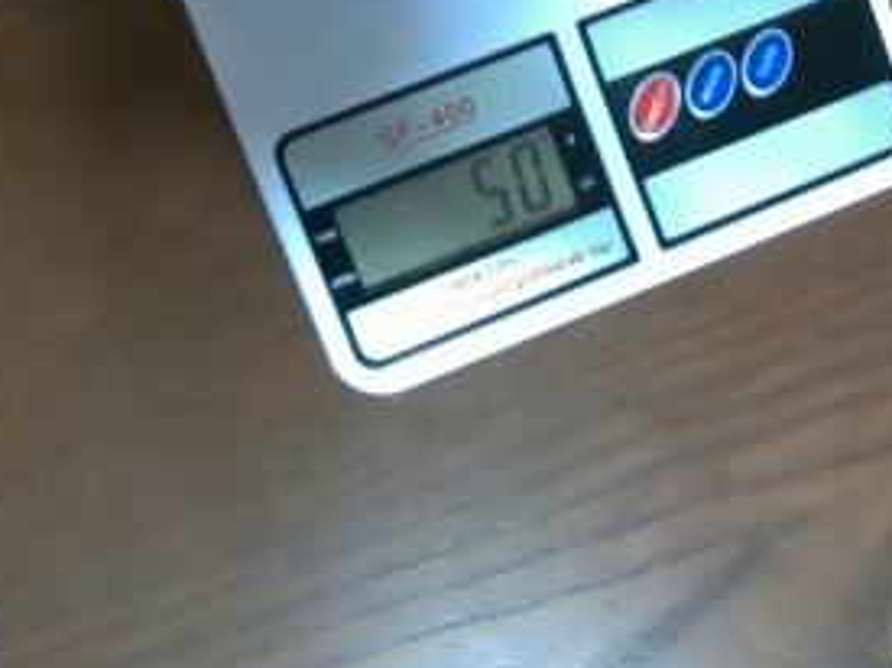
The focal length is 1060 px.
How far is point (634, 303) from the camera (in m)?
0.258
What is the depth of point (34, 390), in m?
0.246
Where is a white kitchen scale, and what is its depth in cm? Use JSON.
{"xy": [549, 115], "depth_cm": 24.0}
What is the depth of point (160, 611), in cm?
24.4
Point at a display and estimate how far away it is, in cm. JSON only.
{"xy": [462, 205], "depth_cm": 23.8}
